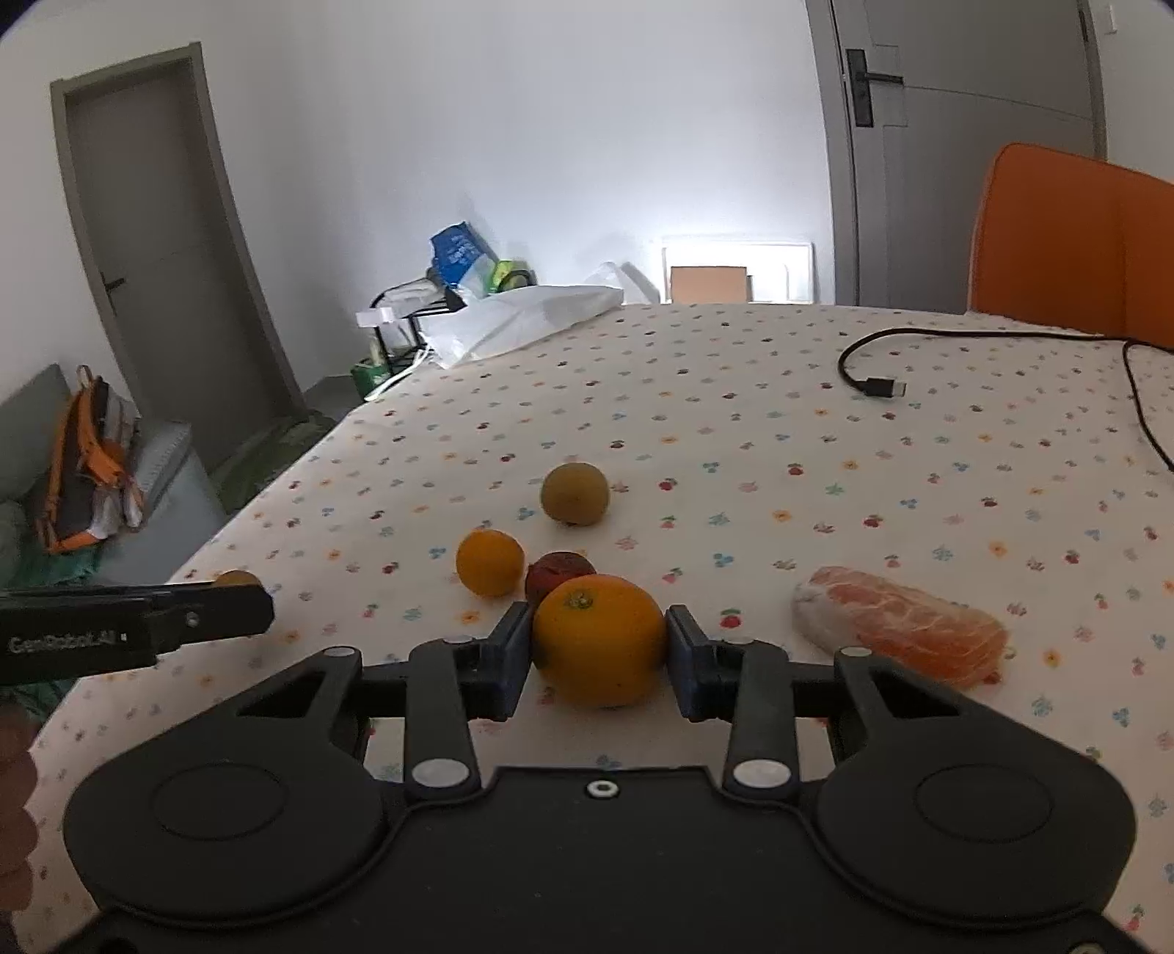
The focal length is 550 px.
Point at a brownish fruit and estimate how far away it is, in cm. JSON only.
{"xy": [577, 494], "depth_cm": 22.0}
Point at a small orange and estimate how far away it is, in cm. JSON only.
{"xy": [596, 627], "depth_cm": 11.8}
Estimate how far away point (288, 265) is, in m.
2.17
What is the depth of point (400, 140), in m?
1.64
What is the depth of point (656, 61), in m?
1.24
